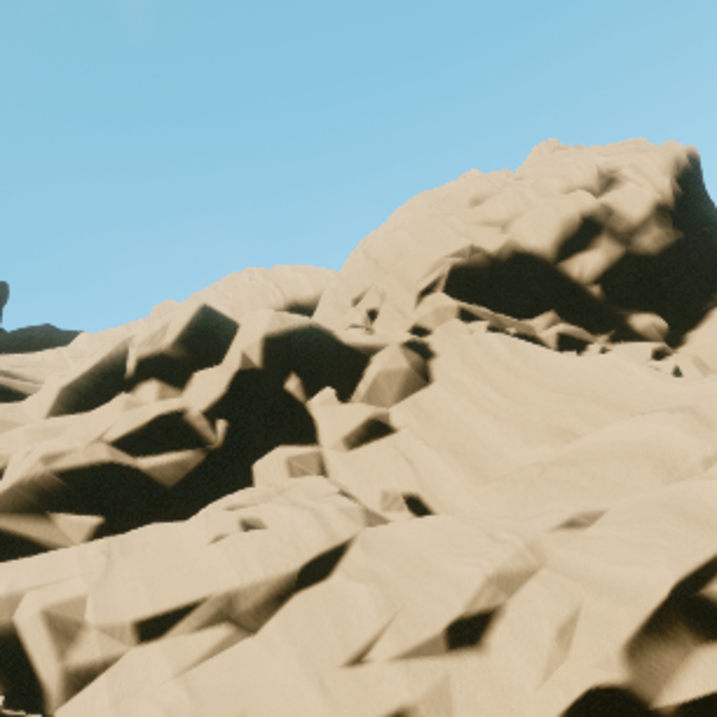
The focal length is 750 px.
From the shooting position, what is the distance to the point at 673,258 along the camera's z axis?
2358 centimetres

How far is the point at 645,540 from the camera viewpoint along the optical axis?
26.7 feet

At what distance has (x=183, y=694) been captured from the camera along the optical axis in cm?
859

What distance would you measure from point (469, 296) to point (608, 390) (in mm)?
7099

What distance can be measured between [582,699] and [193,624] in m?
5.29

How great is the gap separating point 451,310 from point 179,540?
9649 millimetres

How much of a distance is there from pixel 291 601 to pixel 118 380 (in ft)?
28.9

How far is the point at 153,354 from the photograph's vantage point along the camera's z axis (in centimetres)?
1702

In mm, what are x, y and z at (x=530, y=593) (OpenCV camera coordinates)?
(1955, 2687, 8154)

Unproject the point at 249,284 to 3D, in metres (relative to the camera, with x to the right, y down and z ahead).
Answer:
(-4.77, -3.03, 33.96)

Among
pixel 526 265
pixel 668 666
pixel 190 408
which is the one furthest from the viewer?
pixel 526 265

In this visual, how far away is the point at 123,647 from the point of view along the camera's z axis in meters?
10.1

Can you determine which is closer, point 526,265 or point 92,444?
point 92,444

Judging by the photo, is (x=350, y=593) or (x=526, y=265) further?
(x=526, y=265)

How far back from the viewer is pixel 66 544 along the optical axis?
13916 millimetres

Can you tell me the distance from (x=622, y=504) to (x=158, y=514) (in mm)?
9353

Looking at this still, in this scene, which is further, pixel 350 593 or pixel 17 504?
pixel 17 504

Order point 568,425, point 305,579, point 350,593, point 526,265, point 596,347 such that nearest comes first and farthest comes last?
point 350,593 < point 305,579 < point 568,425 < point 596,347 < point 526,265

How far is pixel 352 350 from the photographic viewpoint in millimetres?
16932

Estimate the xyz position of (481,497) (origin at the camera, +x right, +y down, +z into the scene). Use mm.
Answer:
(2224, 2560, 13204)

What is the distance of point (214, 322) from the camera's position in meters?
17.4

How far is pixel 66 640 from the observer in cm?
1016

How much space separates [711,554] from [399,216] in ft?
64.5
